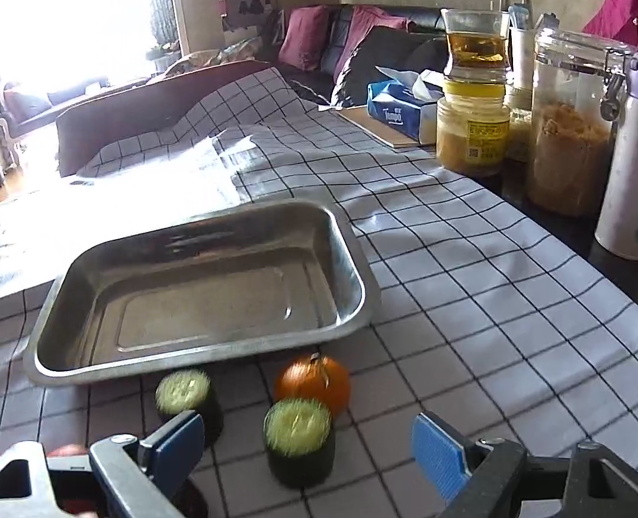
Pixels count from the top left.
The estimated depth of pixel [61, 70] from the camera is 3.54 m.
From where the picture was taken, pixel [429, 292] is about 0.32 m away.
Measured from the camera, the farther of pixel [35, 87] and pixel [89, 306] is pixel [35, 87].
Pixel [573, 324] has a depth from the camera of 0.28 m.
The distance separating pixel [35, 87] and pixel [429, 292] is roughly 4.58 m.
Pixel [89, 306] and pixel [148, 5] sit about 4.24 m from each other.
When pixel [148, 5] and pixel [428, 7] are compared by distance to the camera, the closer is pixel [428, 7].
